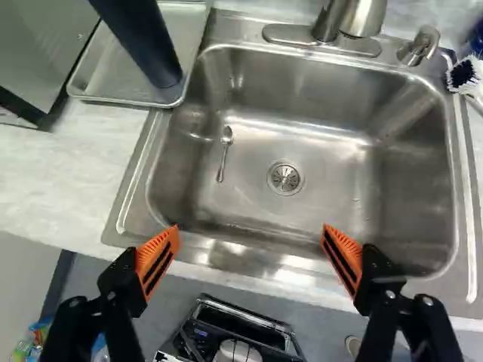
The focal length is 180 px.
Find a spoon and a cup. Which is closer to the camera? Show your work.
Spoon: at (225, 151), depth ~ 55.5 cm
Cup: at (144, 38), depth ~ 26.1 cm
Depths: 26.1 < 55.5
Closer to the camera: cup
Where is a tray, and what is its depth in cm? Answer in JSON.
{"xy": [109, 72], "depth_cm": 37.2}
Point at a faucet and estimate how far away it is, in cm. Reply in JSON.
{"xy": [329, 21], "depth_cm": 33.3}
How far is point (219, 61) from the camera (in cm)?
41.8
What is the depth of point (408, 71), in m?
0.373
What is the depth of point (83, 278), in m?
1.047
